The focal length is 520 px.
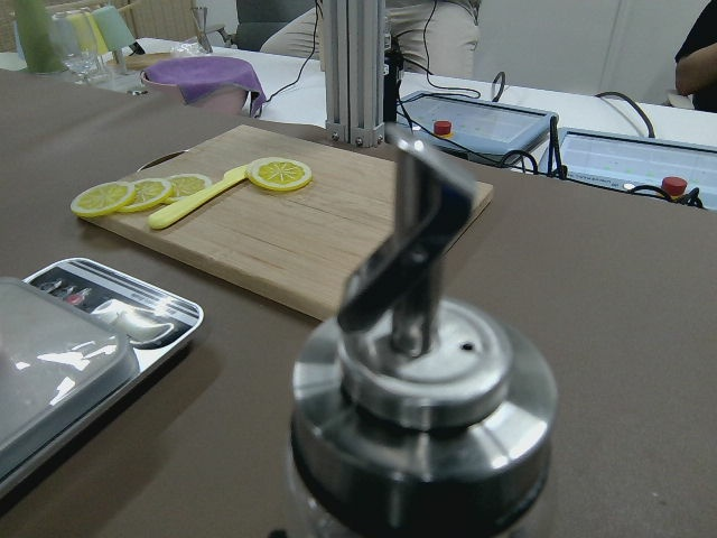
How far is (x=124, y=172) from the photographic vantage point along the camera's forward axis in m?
0.575

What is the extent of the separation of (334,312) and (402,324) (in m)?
0.202

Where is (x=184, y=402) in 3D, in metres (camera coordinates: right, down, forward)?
(-0.104, 0.081, 0.308)

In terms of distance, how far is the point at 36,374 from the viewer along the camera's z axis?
10.87 inches

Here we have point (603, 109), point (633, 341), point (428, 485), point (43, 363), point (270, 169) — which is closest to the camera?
point (428, 485)

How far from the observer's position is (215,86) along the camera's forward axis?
0.902 meters

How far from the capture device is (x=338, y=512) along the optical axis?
0.162m

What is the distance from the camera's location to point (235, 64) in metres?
0.987

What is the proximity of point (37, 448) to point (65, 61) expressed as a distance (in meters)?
0.973

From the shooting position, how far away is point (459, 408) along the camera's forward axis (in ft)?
0.497

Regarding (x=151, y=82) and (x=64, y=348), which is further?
(x=151, y=82)

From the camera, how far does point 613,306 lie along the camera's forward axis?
1.243ft

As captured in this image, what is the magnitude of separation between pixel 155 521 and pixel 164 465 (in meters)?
0.031

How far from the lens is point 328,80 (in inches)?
23.44

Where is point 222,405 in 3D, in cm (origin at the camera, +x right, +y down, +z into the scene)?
(-8.2, 8.2, 30.7)

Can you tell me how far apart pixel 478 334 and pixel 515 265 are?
268 millimetres

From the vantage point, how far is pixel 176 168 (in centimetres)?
54.2

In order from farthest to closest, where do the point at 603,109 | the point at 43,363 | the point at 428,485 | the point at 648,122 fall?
the point at 603,109 → the point at 648,122 → the point at 43,363 → the point at 428,485

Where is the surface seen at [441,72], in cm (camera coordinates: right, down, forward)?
(21.3, -50.6, 134.3)

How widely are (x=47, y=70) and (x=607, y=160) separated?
1026 millimetres

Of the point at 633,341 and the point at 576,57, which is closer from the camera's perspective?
the point at 633,341

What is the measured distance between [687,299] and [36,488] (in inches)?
17.12

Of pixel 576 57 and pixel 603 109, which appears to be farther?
pixel 576 57
